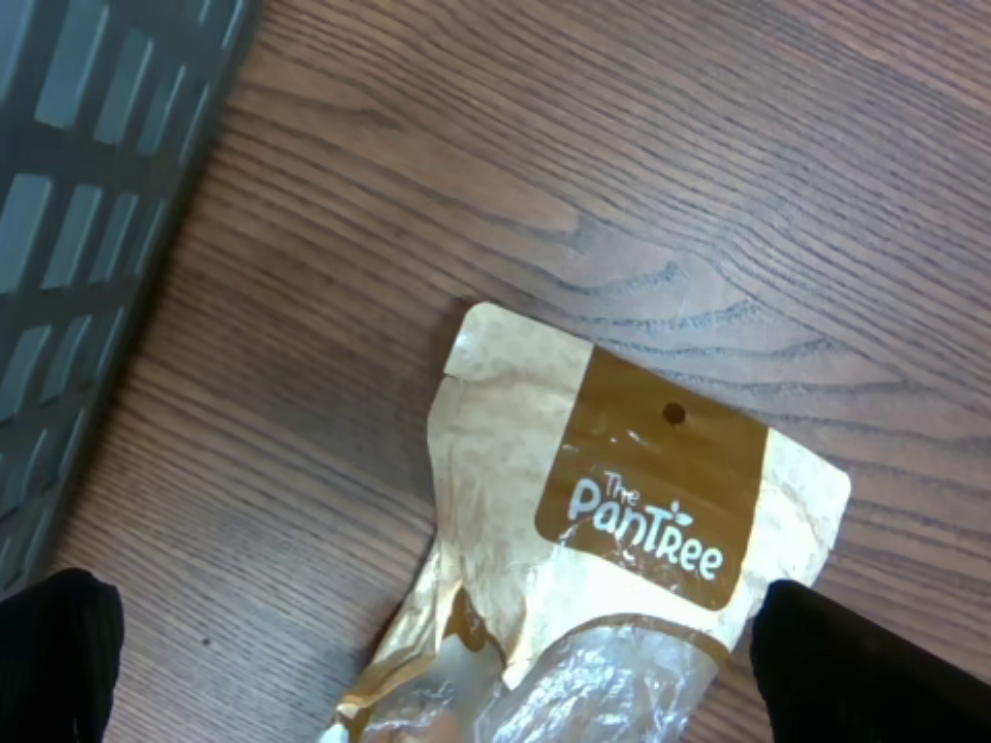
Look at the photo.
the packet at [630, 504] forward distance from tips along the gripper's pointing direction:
9.9 centimetres
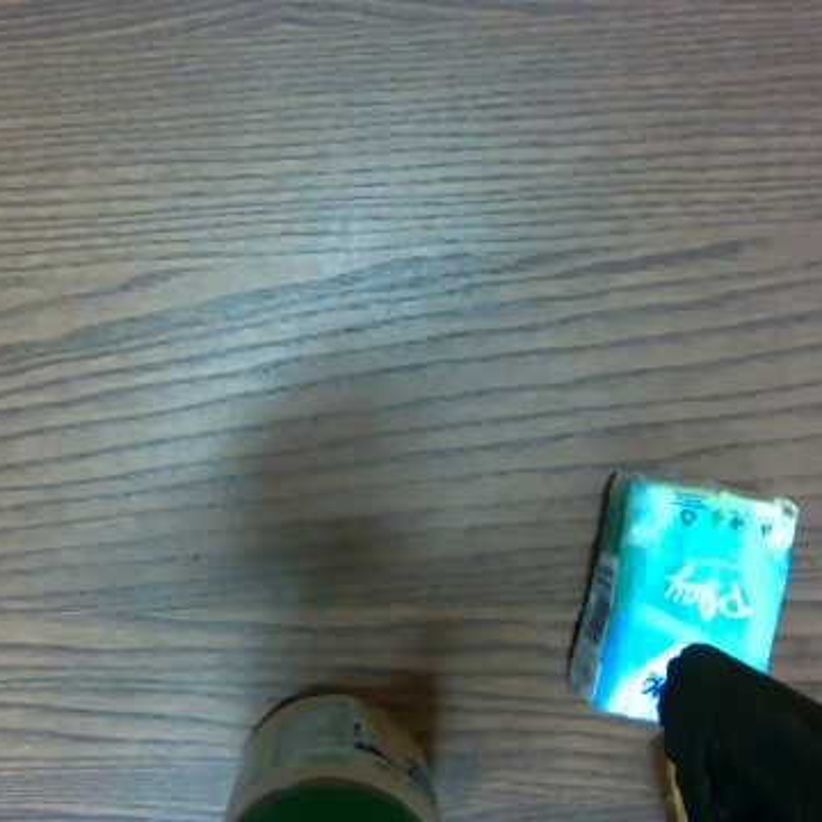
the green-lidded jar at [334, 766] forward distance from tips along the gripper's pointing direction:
7.0 centimetres
